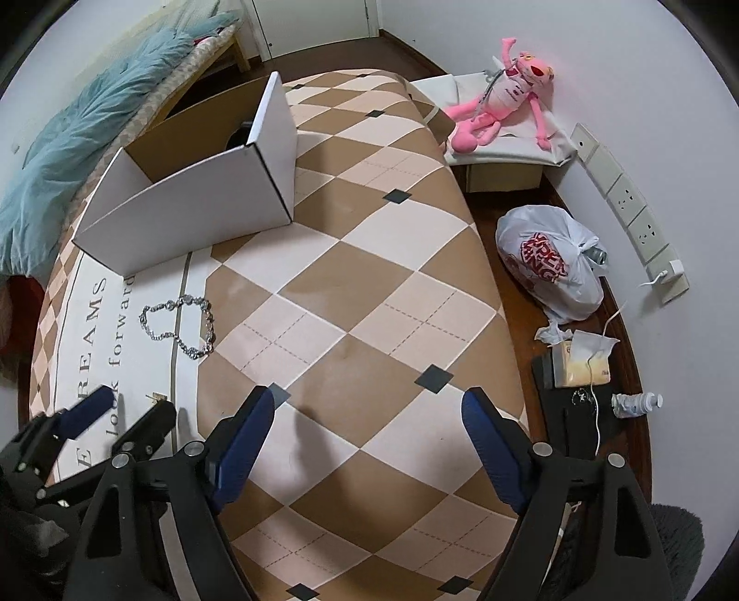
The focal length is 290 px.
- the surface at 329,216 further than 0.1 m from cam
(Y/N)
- Y
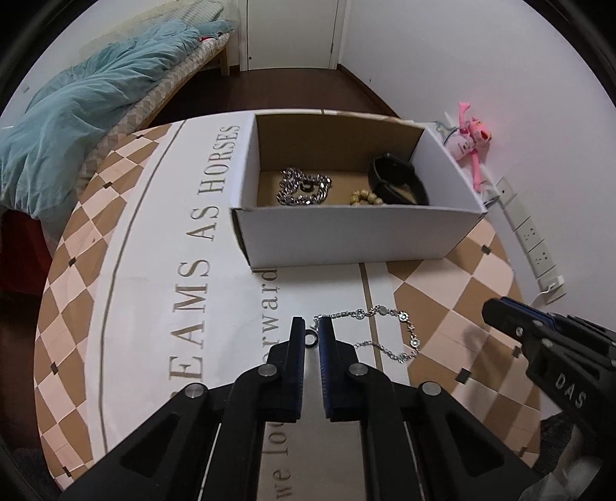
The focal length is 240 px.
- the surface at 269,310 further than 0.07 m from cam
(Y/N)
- Y
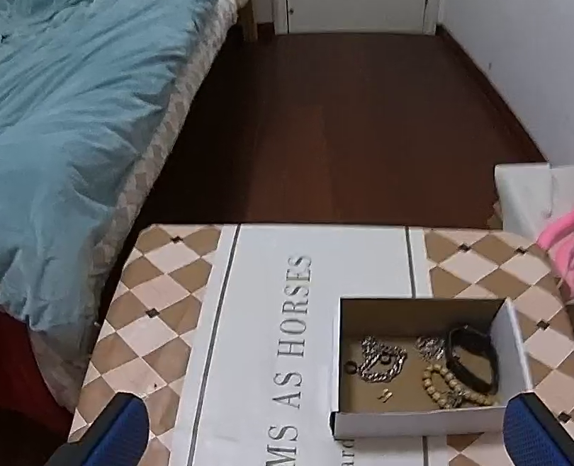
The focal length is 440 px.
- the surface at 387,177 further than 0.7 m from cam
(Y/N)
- Y
